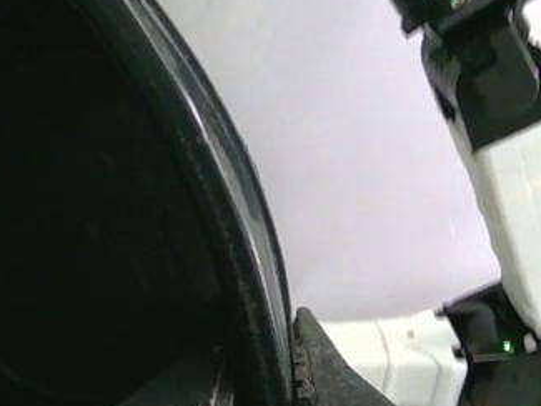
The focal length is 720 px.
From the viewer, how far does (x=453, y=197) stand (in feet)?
2.73

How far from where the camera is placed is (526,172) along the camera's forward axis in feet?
1.50

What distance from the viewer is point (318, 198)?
0.81 meters

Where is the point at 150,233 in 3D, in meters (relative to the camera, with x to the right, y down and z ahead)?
(-0.028, 0.007, 0.172)

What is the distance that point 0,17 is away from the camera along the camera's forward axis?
163 millimetres

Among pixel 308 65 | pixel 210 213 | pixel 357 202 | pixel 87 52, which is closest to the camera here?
pixel 210 213

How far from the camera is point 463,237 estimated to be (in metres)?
0.86

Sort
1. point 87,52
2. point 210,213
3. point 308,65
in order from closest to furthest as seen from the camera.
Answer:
point 210,213 < point 87,52 < point 308,65

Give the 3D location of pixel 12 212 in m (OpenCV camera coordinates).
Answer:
(-0.065, 0.002, 0.182)

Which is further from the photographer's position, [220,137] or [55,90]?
[55,90]

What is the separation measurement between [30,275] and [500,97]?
1.036 feet

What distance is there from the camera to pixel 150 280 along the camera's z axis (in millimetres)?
174

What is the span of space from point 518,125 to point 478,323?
18.3cm

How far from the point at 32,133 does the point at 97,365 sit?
60 millimetres

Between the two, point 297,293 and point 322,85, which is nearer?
point 322,85

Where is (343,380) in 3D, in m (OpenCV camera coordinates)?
(0.010, 0.025, 0.100)

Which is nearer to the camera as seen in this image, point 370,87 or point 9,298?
point 9,298

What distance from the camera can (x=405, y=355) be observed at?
1.732 ft

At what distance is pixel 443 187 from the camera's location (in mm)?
825

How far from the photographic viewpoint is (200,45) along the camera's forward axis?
2.359 ft

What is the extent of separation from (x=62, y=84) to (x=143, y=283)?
0.05 m

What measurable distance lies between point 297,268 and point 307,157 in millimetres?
140
